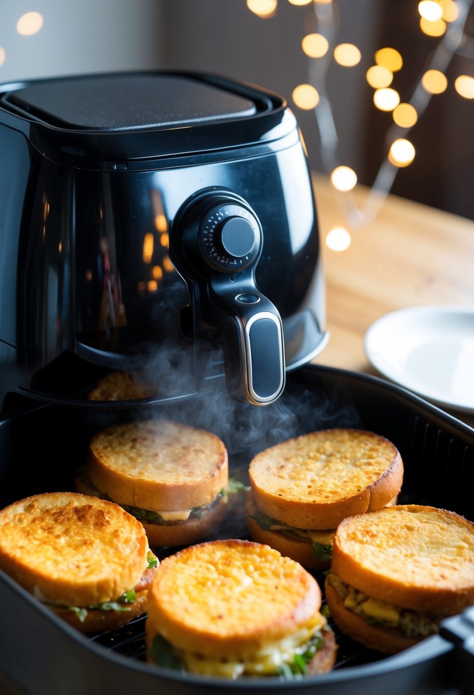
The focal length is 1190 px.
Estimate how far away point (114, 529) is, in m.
0.785
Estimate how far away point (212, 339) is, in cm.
82.5
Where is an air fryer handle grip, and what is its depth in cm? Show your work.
Location: (249, 343)
Endpoints: (227, 286), (266, 404)
Apparent span = √((266 − 227)² + (404 − 286)²) = 124 px
True span ≈ 8.3 cm
Distance from the camera = focal length × true span ÷ apparent span = 1190 × 8.3 ÷ 124 = 79.7 cm
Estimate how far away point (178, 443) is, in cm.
90.9
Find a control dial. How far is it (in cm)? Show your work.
Location: (230, 238)
Endpoints: (229, 272), (230, 203)
Apparent span = √((230 − 229)² + (272 − 203)²) = 69 px
True span ≈ 4.6 cm
Distance from the camera = focal length × true span ÷ apparent span = 1190 × 4.6 ÷ 69 = 79.3 cm
